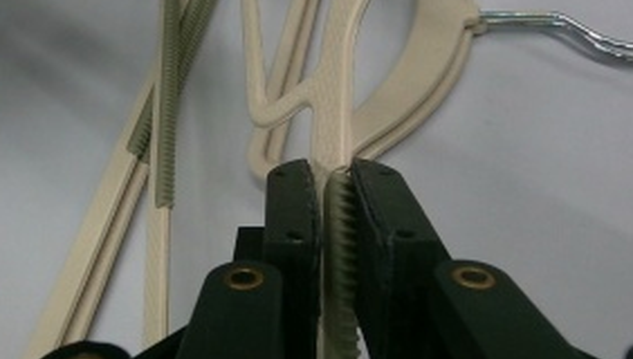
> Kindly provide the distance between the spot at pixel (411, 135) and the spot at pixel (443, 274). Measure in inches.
4.4 in
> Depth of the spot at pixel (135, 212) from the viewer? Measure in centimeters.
18.6 cm
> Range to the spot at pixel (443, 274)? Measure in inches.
2.8 in
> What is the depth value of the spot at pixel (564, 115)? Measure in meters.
0.169 m
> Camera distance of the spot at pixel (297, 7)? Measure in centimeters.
21.4 cm
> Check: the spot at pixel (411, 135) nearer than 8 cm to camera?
no
